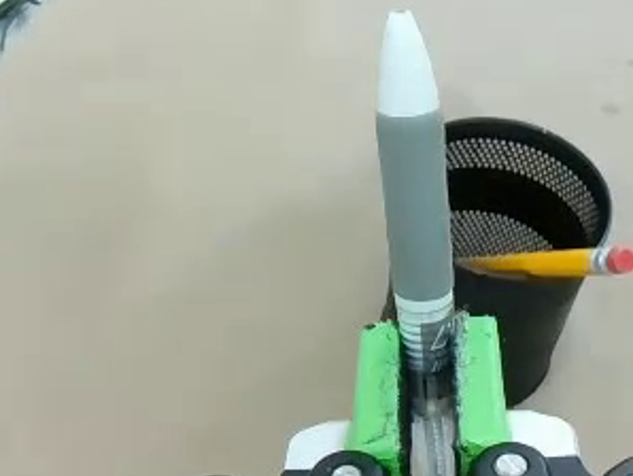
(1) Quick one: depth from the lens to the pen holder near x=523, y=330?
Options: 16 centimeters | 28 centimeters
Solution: 28 centimeters
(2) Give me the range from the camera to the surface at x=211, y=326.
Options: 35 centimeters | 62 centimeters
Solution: 35 centimeters
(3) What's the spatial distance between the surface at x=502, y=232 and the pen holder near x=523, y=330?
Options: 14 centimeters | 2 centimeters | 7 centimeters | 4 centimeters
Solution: 7 centimeters
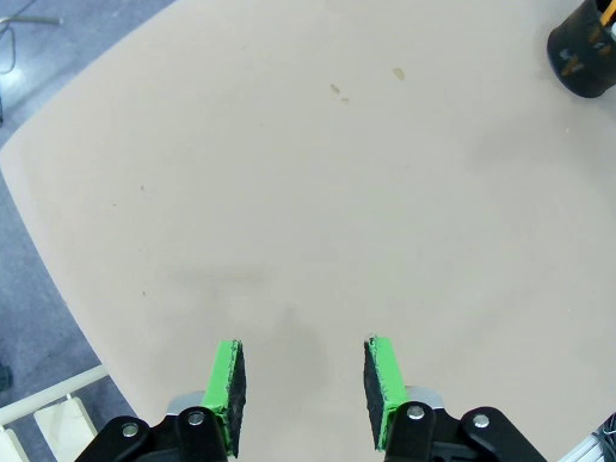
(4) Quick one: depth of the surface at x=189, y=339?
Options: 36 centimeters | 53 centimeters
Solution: 36 centimeters
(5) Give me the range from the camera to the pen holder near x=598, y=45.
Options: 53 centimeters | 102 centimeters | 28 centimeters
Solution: 28 centimeters
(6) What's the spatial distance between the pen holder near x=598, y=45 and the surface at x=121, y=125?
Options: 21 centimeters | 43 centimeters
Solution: 43 centimeters
